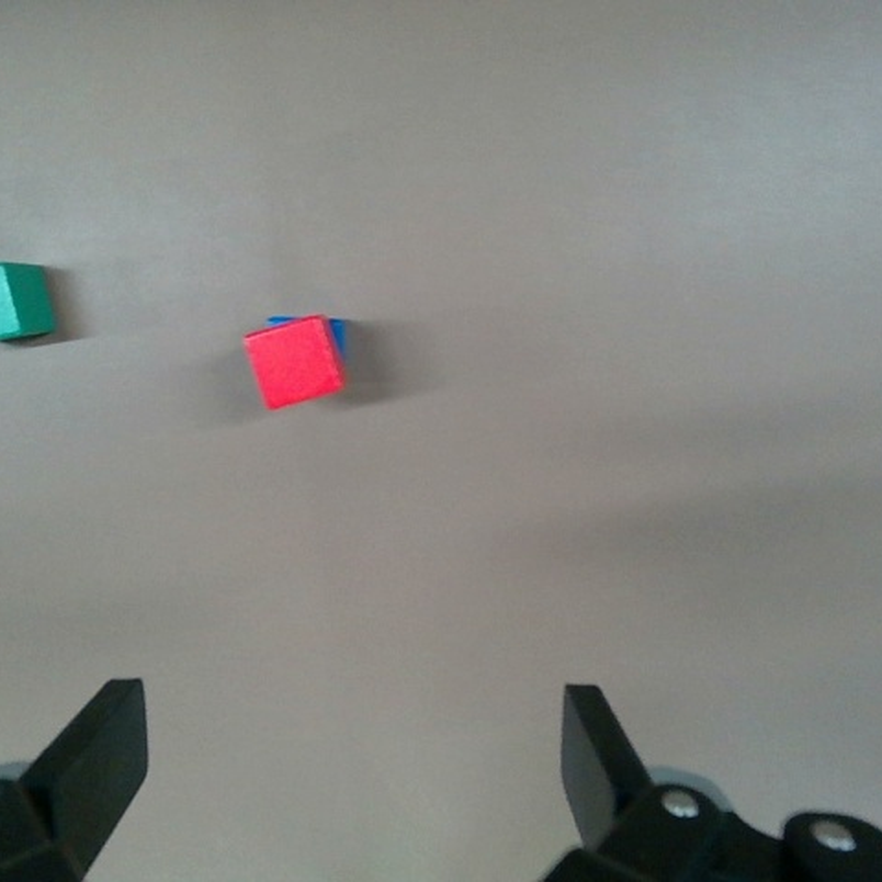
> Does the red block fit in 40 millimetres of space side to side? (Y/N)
N
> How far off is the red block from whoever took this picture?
441 millimetres
